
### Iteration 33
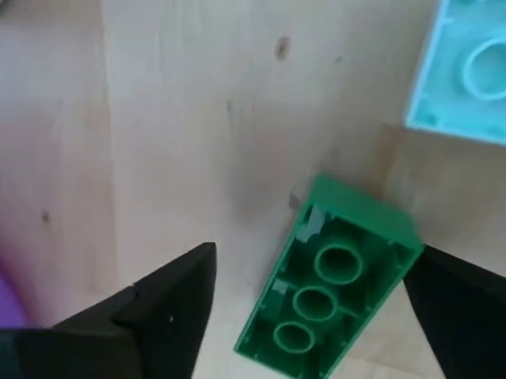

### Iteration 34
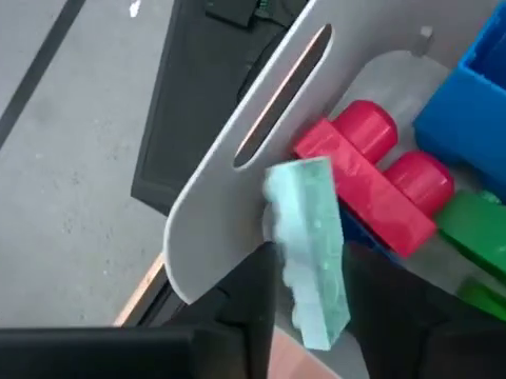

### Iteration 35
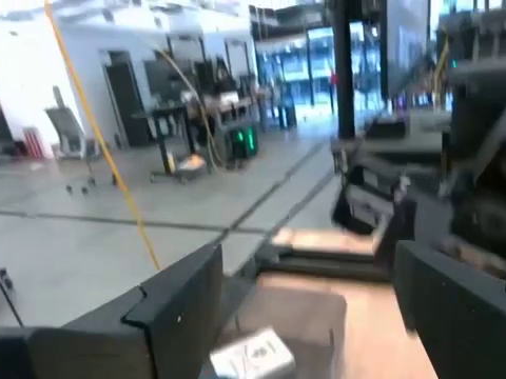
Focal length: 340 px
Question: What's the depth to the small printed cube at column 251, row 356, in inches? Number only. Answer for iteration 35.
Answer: 16.9

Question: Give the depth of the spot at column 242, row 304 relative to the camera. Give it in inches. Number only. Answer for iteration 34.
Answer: 2.6

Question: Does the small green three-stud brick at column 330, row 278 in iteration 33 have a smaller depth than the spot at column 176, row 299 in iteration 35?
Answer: Nope.

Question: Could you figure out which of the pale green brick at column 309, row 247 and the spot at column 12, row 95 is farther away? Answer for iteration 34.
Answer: spot at column 12, row 95

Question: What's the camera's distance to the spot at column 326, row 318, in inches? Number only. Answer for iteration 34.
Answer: 4.3

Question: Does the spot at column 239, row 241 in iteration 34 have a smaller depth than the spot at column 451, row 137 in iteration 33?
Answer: Nope.

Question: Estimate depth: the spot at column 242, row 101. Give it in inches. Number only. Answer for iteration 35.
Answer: 204.2

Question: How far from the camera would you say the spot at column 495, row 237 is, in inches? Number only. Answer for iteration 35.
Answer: 7.5

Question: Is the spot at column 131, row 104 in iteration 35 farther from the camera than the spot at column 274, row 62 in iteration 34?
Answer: Yep.

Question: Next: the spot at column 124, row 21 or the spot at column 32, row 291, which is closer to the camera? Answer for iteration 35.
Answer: spot at column 32, row 291

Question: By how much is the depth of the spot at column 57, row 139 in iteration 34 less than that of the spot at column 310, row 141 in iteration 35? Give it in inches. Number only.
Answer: 152.9

